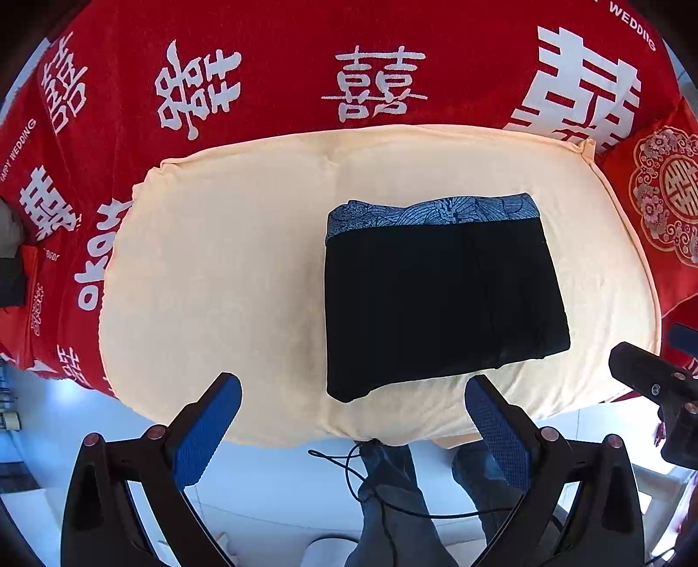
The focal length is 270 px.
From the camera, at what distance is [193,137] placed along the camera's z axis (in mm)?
385

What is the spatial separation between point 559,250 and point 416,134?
0.308 m

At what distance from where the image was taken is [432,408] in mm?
322

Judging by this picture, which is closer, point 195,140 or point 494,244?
point 494,244

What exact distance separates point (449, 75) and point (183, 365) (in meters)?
0.620

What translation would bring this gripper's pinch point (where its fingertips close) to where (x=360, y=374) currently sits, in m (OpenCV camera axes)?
(0.010, 0.052, 0.150)

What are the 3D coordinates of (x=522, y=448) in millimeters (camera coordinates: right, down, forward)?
(53, 48, 61)

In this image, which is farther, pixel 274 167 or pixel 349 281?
pixel 274 167

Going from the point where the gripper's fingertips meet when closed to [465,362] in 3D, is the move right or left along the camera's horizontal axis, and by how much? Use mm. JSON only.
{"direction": "right", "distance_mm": 117}

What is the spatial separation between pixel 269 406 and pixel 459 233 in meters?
0.335

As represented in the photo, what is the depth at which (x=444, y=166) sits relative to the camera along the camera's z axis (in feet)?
1.300

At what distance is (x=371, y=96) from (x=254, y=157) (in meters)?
0.240

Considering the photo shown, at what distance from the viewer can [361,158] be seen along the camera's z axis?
41.6cm

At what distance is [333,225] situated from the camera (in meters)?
0.311

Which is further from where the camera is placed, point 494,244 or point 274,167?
point 274,167

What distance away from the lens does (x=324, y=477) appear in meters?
0.723

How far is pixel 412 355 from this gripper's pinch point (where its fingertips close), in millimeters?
151

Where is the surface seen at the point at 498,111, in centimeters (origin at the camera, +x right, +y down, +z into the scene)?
(26.3, -32.8, 34.4)

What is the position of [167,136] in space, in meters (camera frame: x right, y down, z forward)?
(-0.362, -0.310, 0.364)

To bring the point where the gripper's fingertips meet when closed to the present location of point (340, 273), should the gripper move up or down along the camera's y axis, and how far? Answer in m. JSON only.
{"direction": "up", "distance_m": 0.058}

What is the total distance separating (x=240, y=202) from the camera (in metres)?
0.416

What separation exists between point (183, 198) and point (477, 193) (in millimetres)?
538

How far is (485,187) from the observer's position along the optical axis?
1.250ft

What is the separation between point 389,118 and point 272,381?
463 millimetres

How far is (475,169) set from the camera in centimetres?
39.0
